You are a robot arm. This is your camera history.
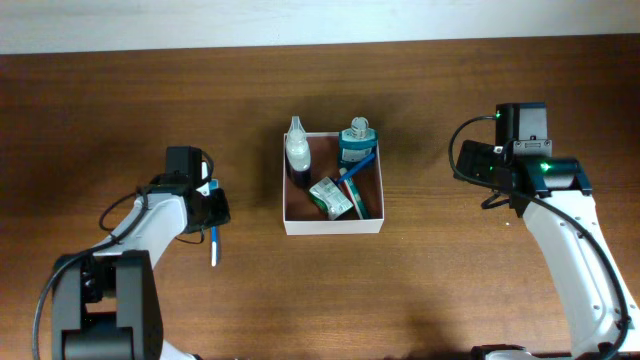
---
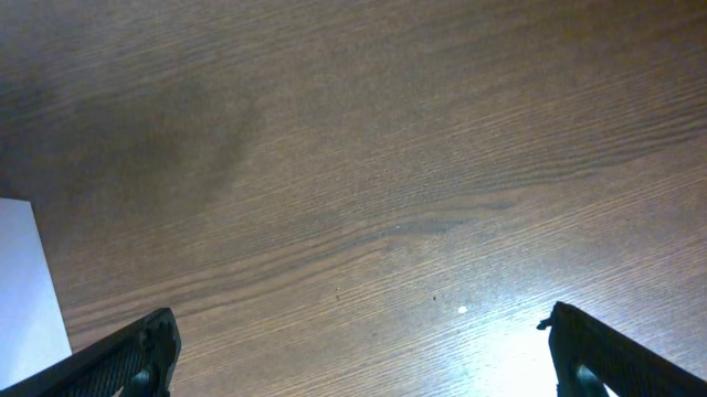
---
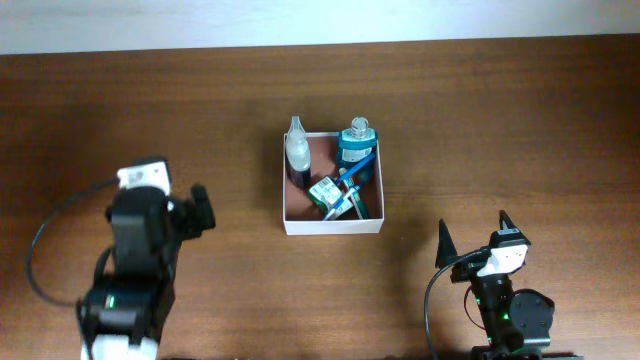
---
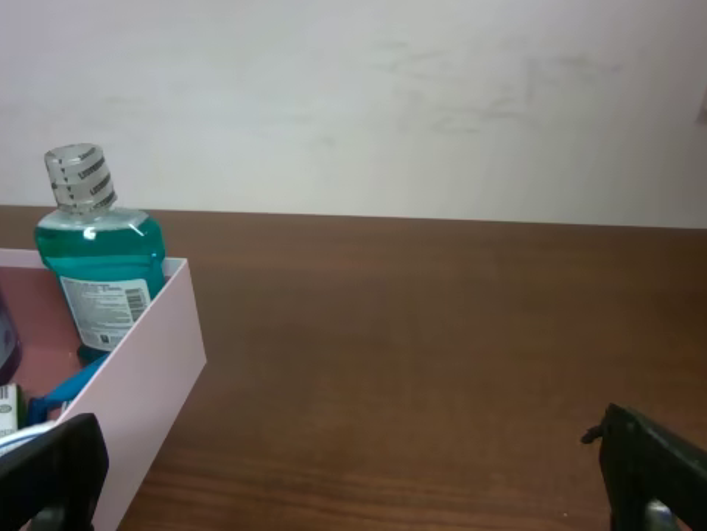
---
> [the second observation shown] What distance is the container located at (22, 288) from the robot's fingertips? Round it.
approximately 0.24 m
